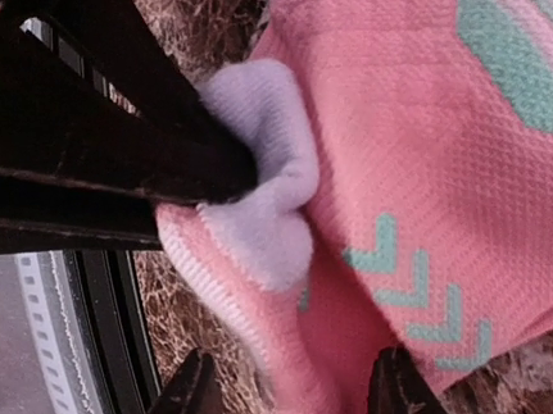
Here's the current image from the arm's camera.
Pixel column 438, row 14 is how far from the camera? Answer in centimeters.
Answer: 6.7 centimeters
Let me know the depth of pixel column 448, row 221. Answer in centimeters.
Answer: 7.2 centimeters
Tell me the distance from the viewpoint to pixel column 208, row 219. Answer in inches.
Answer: 3.1 inches
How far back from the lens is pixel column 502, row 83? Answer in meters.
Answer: 0.062 meters
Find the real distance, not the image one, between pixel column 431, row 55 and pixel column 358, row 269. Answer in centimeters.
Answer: 4.1 centimeters
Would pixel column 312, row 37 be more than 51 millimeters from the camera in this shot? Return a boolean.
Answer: True
